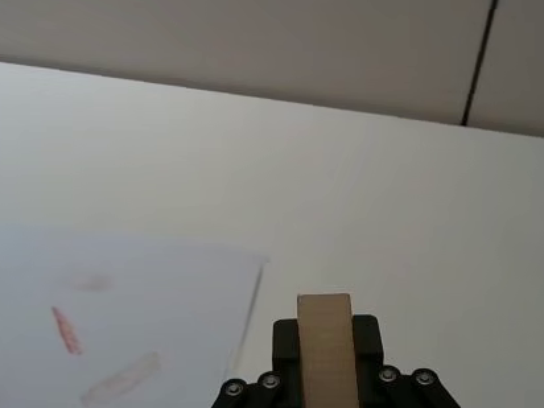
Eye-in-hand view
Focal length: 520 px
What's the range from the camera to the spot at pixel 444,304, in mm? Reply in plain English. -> That's 307mm.
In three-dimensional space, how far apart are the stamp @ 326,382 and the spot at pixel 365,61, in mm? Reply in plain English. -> I get 306mm.
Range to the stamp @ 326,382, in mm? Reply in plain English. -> 156mm or so.
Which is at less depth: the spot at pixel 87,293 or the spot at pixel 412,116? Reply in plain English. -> It looks like the spot at pixel 87,293 is nearer.
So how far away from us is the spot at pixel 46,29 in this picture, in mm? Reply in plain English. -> It's about 473mm away.
